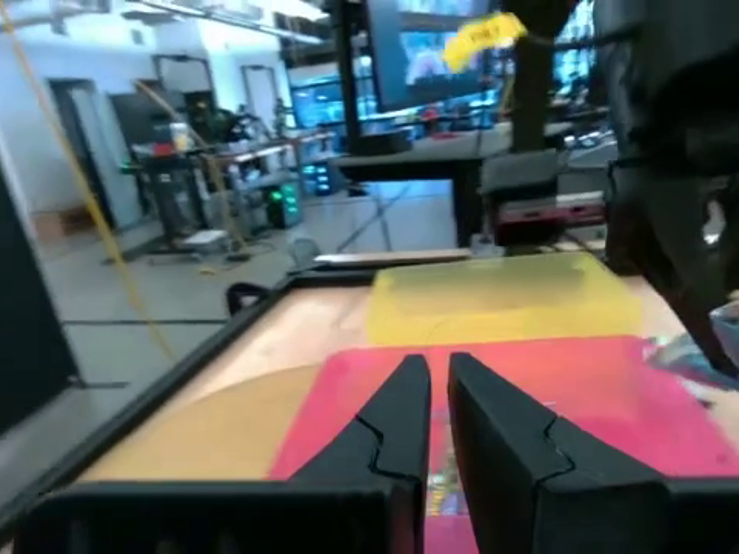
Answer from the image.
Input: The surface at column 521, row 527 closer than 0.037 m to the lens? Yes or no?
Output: no
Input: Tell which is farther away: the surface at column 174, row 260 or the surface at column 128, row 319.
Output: surface at column 174, row 260
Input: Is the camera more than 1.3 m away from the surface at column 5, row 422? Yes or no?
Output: yes
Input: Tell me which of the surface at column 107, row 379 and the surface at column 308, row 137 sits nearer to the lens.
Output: surface at column 107, row 379
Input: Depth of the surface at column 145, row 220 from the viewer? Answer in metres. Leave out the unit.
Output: 5.32
